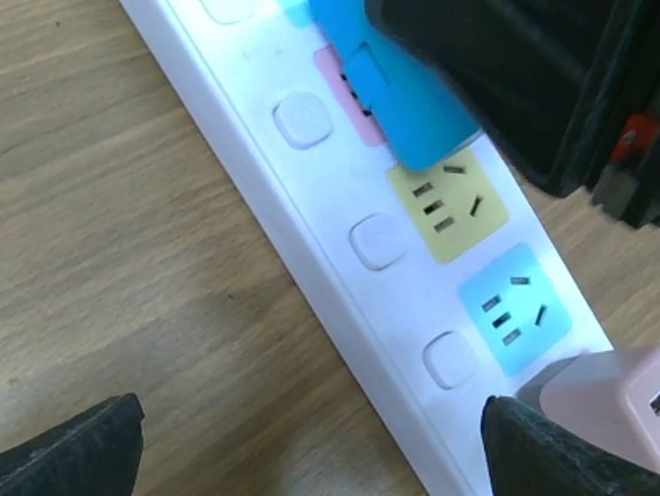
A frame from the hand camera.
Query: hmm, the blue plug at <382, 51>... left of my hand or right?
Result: right
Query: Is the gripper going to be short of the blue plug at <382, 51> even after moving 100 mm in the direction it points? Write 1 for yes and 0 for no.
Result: 0
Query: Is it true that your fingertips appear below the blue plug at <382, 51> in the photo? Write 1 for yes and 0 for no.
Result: 1
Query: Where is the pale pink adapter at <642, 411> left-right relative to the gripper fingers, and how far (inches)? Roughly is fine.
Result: 3 in to the right
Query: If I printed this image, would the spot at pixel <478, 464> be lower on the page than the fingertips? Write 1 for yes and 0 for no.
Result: 1
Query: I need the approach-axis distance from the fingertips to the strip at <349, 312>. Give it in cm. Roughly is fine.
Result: 4 cm
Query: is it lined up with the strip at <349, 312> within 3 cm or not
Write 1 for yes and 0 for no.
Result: 1
